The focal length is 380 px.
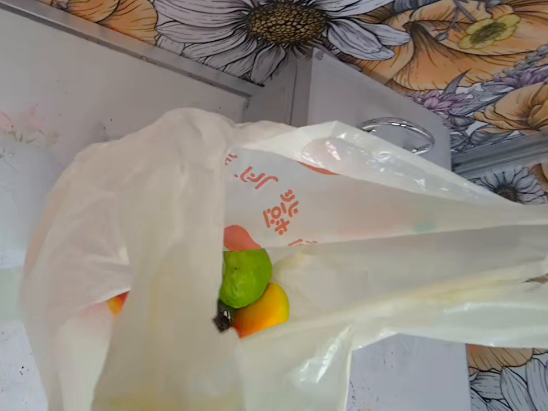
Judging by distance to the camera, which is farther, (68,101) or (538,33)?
(538,33)

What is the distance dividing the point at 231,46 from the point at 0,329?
0.46 metres

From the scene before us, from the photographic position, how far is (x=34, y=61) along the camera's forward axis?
1.390 feet

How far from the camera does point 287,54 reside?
0.58 meters

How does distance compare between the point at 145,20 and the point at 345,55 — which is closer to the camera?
the point at 145,20

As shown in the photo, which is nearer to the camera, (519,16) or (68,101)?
(68,101)

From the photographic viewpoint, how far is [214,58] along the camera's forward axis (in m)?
0.59

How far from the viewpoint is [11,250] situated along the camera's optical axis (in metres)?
0.38

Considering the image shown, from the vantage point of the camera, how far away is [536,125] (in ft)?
2.65

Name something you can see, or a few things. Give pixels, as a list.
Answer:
- yellow-orange mango (263, 310)
- green fruit (246, 277)

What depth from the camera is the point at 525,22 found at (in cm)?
54.6

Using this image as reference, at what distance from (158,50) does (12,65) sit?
216 mm

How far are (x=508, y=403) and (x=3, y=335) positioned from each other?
858 millimetres

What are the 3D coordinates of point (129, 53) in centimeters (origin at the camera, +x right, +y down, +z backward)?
(-21.3, -21.0, -51.6)

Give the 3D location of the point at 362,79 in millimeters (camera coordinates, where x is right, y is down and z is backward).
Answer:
(107, -156, -532)

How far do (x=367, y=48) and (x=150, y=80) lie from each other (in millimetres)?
314

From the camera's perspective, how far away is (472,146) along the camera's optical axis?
2.945 feet

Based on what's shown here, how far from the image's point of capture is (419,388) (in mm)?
737
